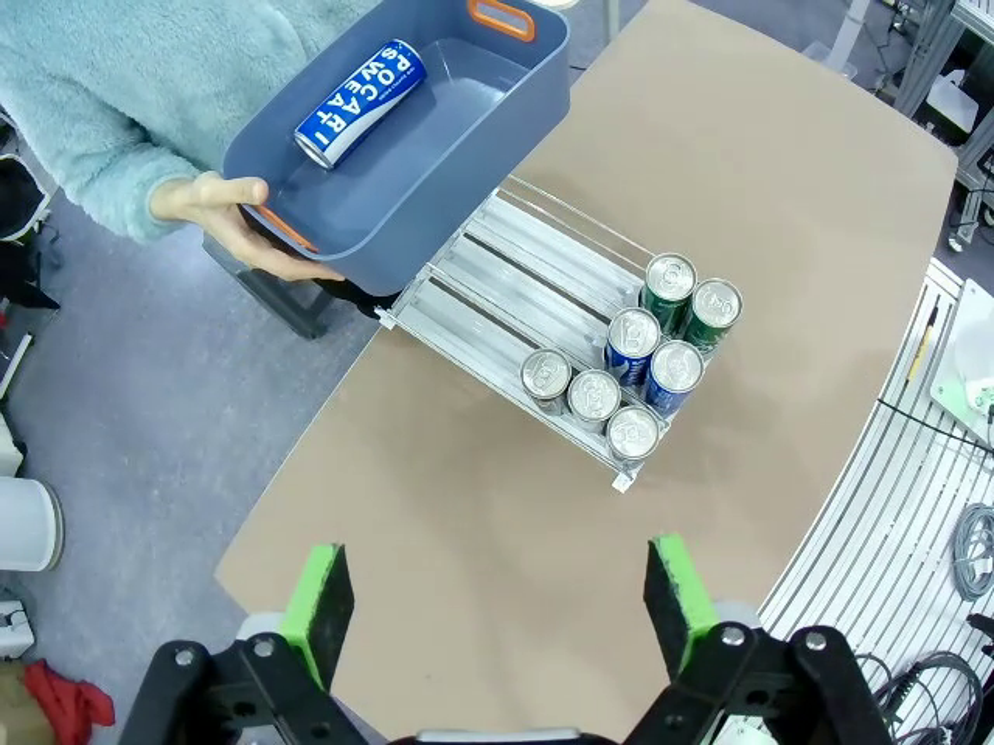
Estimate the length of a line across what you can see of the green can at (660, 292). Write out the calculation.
Real span ~ 4.7 cm
Edge pixels: (644, 288), (689, 301)
Apparent span = sqrt((689 - 644)**2 + (301 - 288)**2) = 47 px
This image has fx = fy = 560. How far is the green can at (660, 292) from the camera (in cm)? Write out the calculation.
Distance = focal length * real span / apparent span = 560 * 4.7 / 47 = 56.0 cm
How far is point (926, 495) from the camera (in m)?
0.67
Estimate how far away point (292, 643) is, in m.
0.10
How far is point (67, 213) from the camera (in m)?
2.18
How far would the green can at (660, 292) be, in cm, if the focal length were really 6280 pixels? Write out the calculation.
Distance = focal length * real span / apparent span = 6280 * 4.7 / 47 = 628.0 cm
